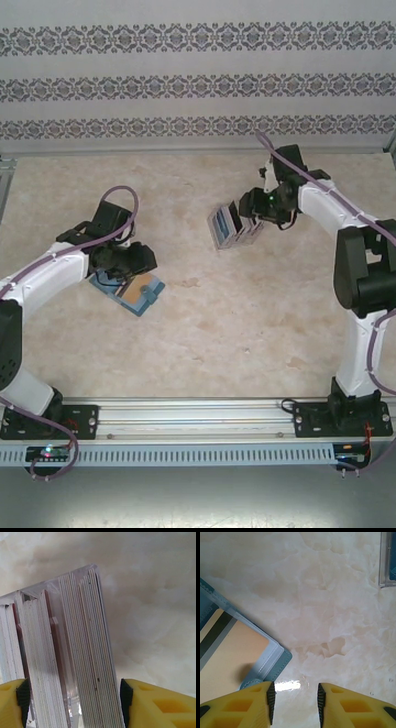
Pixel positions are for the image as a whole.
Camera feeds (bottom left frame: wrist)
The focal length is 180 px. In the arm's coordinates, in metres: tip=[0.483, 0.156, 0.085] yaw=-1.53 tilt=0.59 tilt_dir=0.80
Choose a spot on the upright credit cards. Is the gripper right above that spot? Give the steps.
Upright credit cards: pixel (82, 636)
Going straight down, the gripper lands at: (76, 686)
Error right in the image ≈ 0.004 m
Error up in the image ≈ 0.026 m
Image right, in the arm's axes = (cos(yaw), sin(yaw)) = (cos(-1.53), sin(-1.53)) = (0.041, -0.999)
Image up, in the arm's axes = (-sin(yaw), cos(yaw)) = (0.999, 0.041)
Move = error right × image right + error up × image up = 0.004 × (0.041, -0.999) + 0.026 × (0.999, 0.041) = (0.026, -0.003) m
New position = tip + move = (0.483, 0.156) + (0.026, -0.003) = (0.509, 0.153) m
Distance to move = √(0.026² + (-0.003)²) = 0.026 m
Lined up (within 0.02 m)? 0.026 ≥ 0.02, so no
